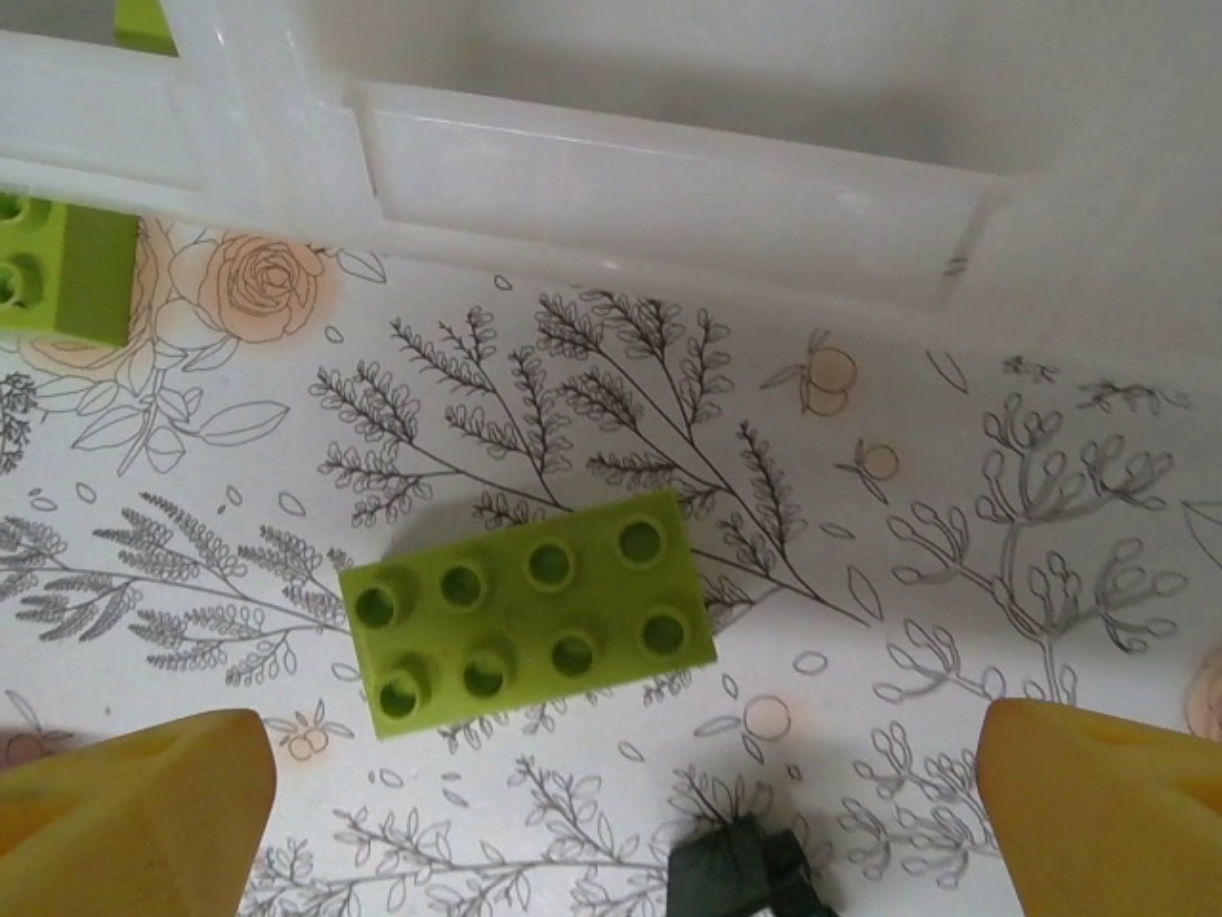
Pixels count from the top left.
What's the z-distance of the lime-green studded plastic brick seen at (548, 610) from the camera? Tell me briefly. -> About 130 mm.
Could you tell me whether the lime-green studded plastic brick seen at (548, 610) would fit into a gap 70 mm wide? (yes/no) -> Yes
What is the longest measurement of the lime-green studded plastic brick seen at (548, 610)? Tell me briefly. -> Estimated 62 mm.
